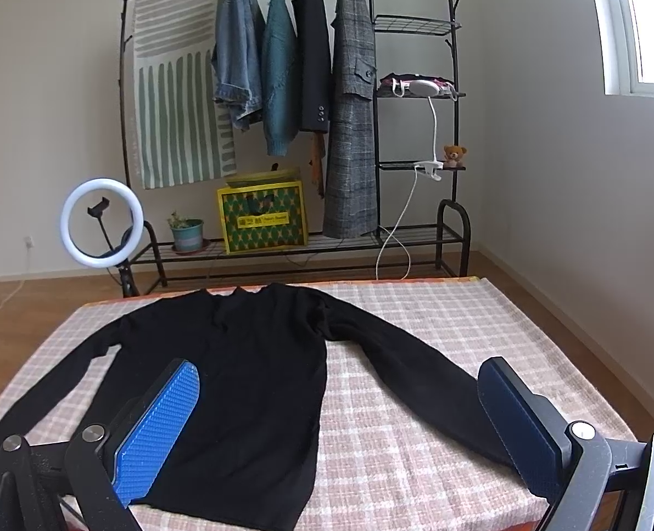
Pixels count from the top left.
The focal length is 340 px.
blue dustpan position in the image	no blue dustpan in this image
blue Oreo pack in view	no
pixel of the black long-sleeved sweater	(253, 381)
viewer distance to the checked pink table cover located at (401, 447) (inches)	15
